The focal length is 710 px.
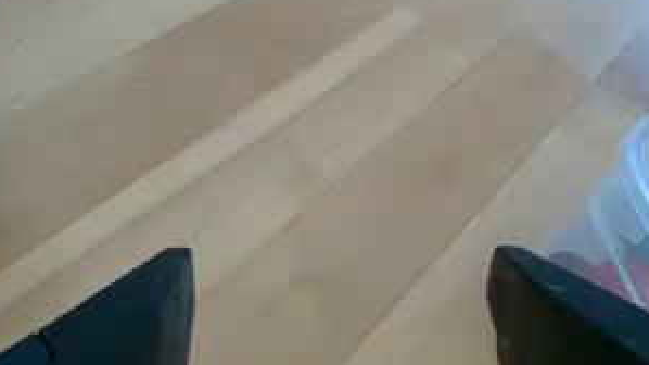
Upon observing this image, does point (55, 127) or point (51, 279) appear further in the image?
point (55, 127)

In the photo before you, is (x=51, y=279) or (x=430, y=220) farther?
(x=430, y=220)

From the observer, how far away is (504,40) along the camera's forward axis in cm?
38.1

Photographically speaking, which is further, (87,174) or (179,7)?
(179,7)

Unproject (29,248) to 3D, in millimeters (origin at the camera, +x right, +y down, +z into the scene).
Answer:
(-97, 22, 223)

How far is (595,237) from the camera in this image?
24.4 cm

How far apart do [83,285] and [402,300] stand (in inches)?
4.61

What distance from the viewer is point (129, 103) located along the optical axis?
268 mm

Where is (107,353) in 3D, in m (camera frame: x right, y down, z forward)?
(-0.023, 0.018, 0.072)

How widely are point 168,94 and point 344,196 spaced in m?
0.081

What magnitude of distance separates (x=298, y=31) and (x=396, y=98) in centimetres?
5.5

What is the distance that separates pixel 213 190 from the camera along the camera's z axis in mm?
262

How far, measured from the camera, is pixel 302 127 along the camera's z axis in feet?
0.968

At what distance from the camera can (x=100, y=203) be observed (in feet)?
0.791

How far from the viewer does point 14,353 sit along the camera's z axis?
2.75 inches

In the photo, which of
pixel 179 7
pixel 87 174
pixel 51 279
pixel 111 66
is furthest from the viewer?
pixel 179 7

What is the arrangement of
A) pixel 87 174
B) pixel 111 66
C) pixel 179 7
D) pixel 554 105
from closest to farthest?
1. pixel 87 174
2. pixel 111 66
3. pixel 179 7
4. pixel 554 105

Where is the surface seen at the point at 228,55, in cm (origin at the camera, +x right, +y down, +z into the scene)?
(-4.2, -5.5, 30.1)

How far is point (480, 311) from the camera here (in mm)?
280

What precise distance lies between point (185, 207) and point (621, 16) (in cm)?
31.4

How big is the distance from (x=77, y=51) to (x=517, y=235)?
199 millimetres

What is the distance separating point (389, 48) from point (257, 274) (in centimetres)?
14.4

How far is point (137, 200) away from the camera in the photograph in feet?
0.811
